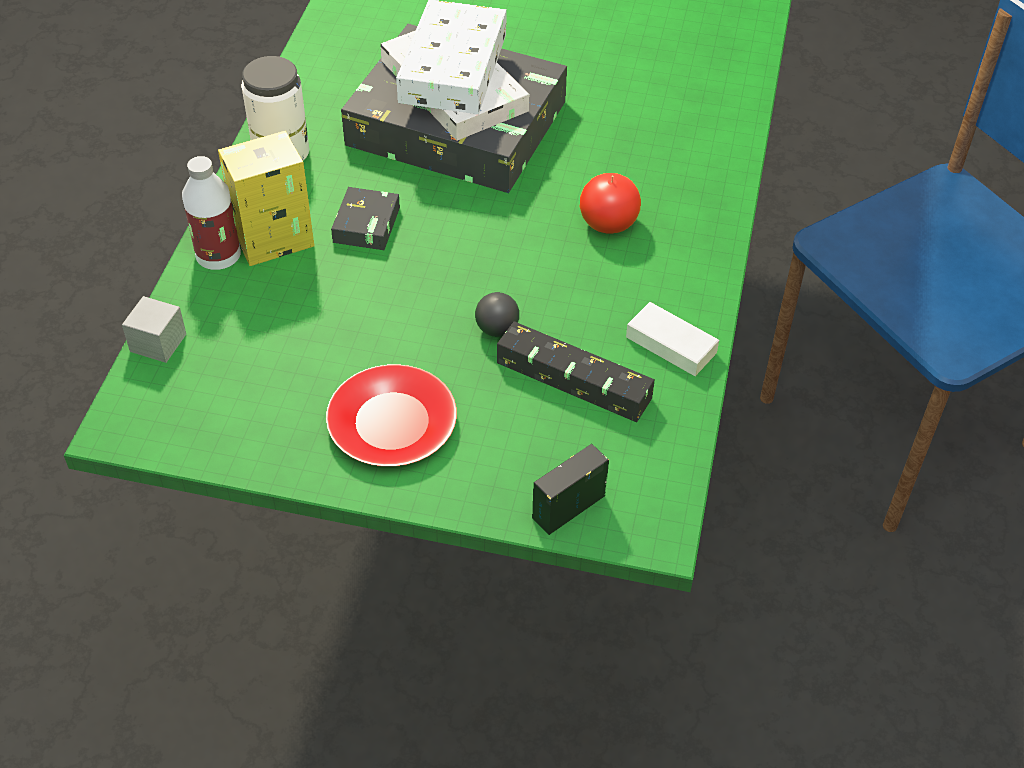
Input: what's the real distance the block @ <672, 338> to the ball @ <496, 313>
Round it.
Output: About 0.2 m apart.
Input: what's the real distance the spot at pixel <681, 612> to the box @ <575, 371>
Round it.
Output: About 1.0 m apart.
Input: what's the real distance the spot at pixel <284, 31> to the spot at pixel <381, 146>
Round it.
Output: About 1.9 m apart.
Input: what's the real distance the spot at pixel <454, 53> to the spot at pixel <745, 425>
Round it.
Output: About 1.2 m apart.
Input: what's the real distance the spot at pixel <298, 85> to the spot at pixel <273, 642>
Round it.
Output: About 1.1 m apart.
Input: How far is the box @ <575, 371> from me, looking through this camera? Round it.
Output: Its depth is about 1.7 m.
